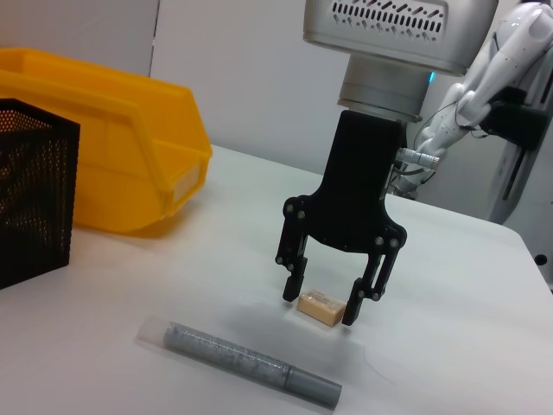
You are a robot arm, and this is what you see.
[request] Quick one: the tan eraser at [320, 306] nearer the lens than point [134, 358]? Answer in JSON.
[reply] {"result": false}
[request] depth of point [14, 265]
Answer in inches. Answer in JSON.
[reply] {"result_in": 14.1}
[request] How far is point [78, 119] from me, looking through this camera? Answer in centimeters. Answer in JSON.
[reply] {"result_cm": 42.5}
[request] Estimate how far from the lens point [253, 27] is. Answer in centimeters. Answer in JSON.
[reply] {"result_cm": 79.6}
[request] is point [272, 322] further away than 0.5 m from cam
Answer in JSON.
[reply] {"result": false}
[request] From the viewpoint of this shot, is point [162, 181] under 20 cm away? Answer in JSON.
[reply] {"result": false}
